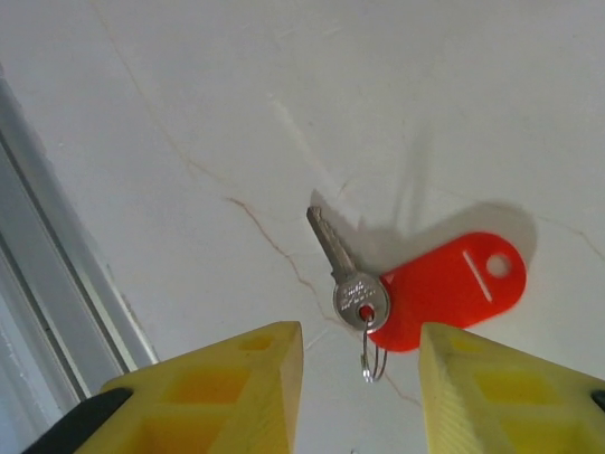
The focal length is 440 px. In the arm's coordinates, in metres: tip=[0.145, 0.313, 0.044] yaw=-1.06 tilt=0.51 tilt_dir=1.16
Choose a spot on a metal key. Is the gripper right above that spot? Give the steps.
Metal key: at (361, 302)
Going straight down, the gripper lands at: (398, 297)
Error right in the picture ≈ -0.010 m
Error up in the picture ≈ -0.002 m
Picture right, in the arm's axes = (cos(yaw), sin(yaw)) = (cos(-1.06), sin(-1.06)) = (0.489, -0.872)
Picture up, in the arm's axes = (-sin(yaw), cos(yaw)) = (0.872, 0.489)
Move = error right · picture right + error up · picture up = -0.010 · (0.489, -0.872) + (-0.002) · (0.872, 0.489) = (-0.007, 0.008) m
Goal = tip + move = (0.145, 0.313) + (-0.007, 0.008) = (0.138, 0.321) m
Length of the move = √((-0.007)² + 0.008²) = 0.011 m
Lined up (within 0.02 m)? 0.011 < 0.02, so yes
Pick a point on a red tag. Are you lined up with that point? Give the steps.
Red tag: at (471, 280)
Going straight down, the gripper lands at: (398, 297)
Error right in the picture ≈ 0.020 m
Error up in the picture ≈ 0.006 m
Picture right, in the arm's axes = (cos(yaw), sin(yaw)) = (cos(-1.06), sin(-1.06)) = (0.489, -0.872)
Picture up, in the arm's axes = (-sin(yaw), cos(yaw)) = (0.872, 0.489)
Move = error right · picture right + error up · picture up = 0.020 · (0.489, -0.872) + 0.006 · (0.872, 0.489) = (0.015, -0.015) m
Goal = tip + move = (0.145, 0.313) + (0.015, -0.015) = (0.160, 0.298) m
Length of the move = √(0.015² + (-0.015)²) = 0.021 m
Lined up (within 0.02 m)? 0.021 ≥ 0.02, so no
